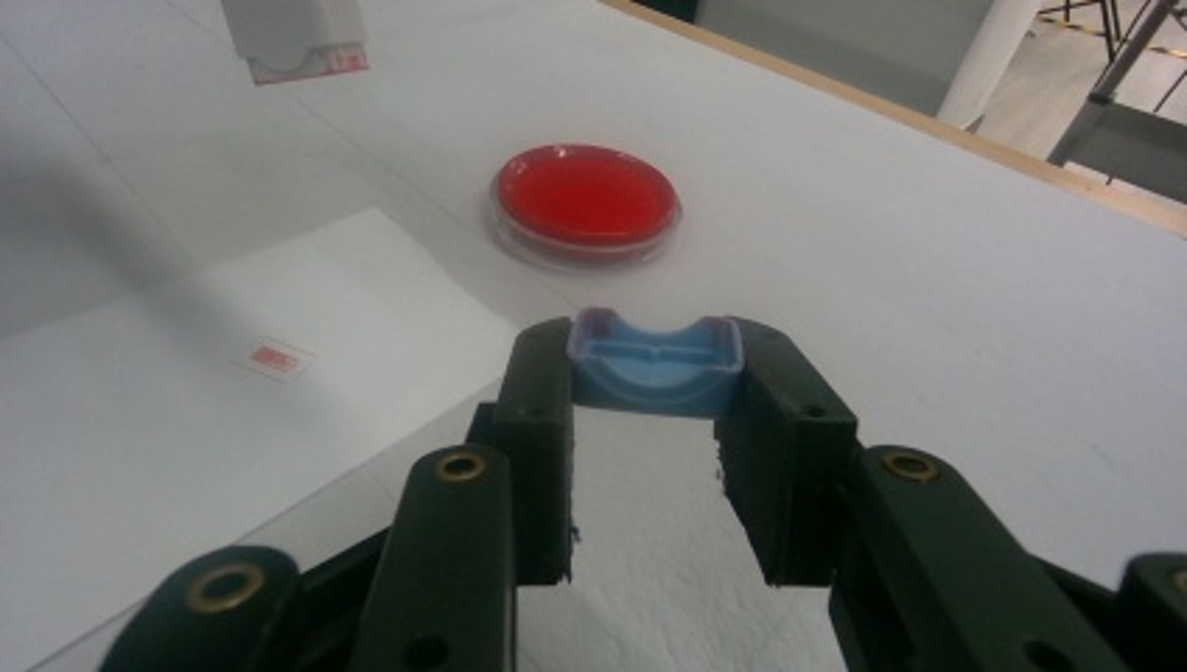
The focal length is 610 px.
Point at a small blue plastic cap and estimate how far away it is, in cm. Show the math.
Position in the image: (662, 373)
Edges: (568, 357), (741, 369)
Size in pixels = √((741 − 568)² + (369 − 357)²) = 173 px
Actual size ≈ 2.3 cm
Depth = focal length × actual size ÷ size in pixels = 610 × 2.3 ÷ 173 = 8.1 cm
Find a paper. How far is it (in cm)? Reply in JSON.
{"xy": [172, 441], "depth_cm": 16.1}
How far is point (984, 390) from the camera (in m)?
0.21
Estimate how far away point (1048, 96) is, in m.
2.43
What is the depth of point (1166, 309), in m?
0.26
